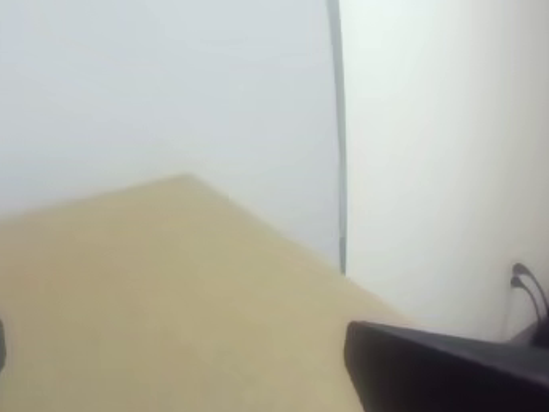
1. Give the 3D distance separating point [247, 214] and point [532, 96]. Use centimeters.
Approximately 89.9 centimeters.
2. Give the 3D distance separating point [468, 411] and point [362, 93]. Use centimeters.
Approximately 81.2 centimeters.
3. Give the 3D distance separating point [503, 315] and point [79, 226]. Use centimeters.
Approximately 116.4 centimeters.
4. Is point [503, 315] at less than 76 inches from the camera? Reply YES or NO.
YES
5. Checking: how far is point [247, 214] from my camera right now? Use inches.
Depth: 19.3 inches.
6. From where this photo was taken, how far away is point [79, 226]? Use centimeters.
Its depth is about 48.7 centimeters.
